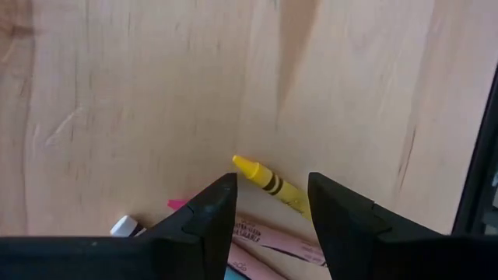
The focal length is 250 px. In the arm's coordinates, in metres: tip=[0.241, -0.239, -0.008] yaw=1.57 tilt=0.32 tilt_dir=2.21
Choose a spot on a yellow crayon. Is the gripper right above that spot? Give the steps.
Yellow crayon: pixel (291, 195)
Spot straight below the gripper: (270, 182)
Error right in the picture ≈ 0.011 m
Error up in the picture ≈ -0.008 m
Picture right, in the arm's axes = (cos(yaw), sin(yaw)) = (cos(1.57), sin(1.57)) = (0.001, 1.000)
Picture up, in the arm's axes = (-sin(yaw), cos(yaw)) = (-1.000, 0.001)
Move = error right × picture right + error up × picture up = 0.011 × (0.001, 1.000) + (-0.008) × (-1.000, 0.001) = (0.008, 0.011) m
Target = tip + move = (0.241, -0.239) + (0.008, 0.011) = (0.249, -0.228) m
Length of the move = √(0.008² + 0.011²) = 0.014 m
Lined up (within 0.02 m)? 0.014 < 0.02, so yes
